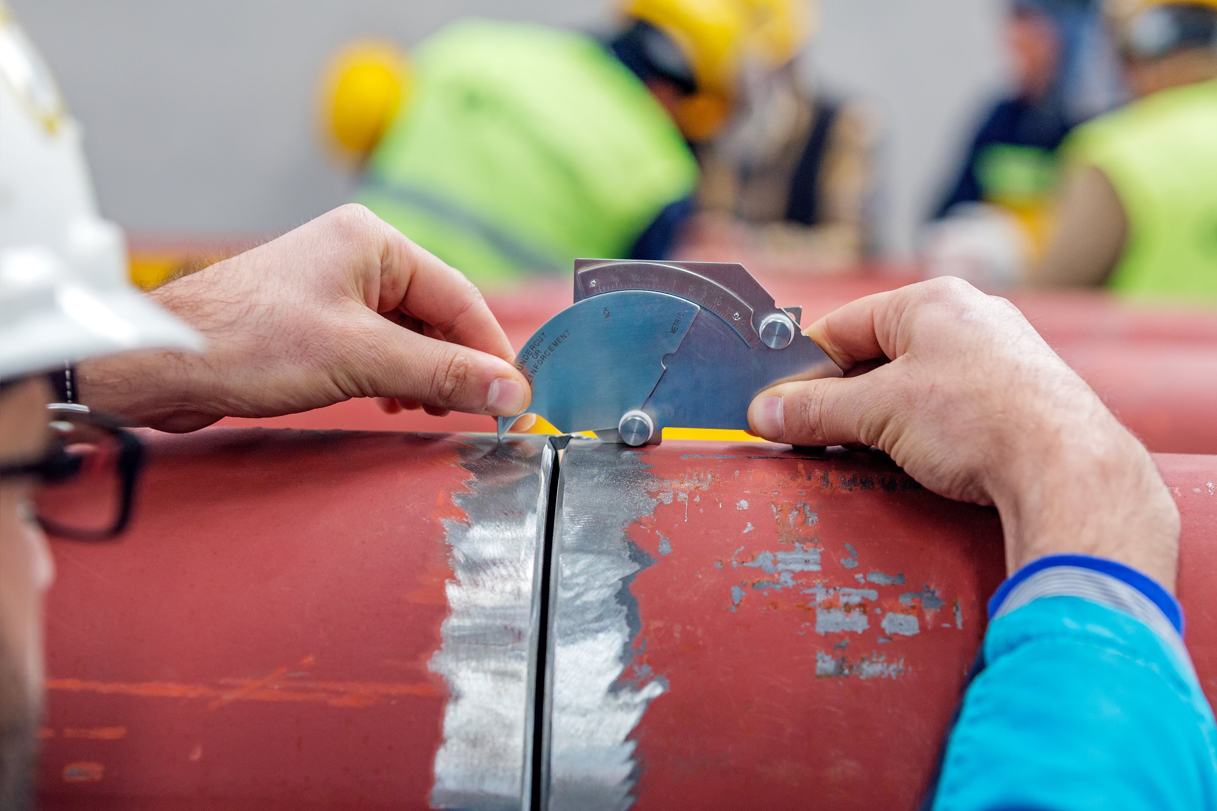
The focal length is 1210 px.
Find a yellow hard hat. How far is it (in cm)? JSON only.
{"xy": [363, 95], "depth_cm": 236.7}
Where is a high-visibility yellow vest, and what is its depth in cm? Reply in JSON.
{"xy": [526, 152], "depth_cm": 167.0}
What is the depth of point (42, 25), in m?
3.136
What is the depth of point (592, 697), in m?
0.715
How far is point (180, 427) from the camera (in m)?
0.846
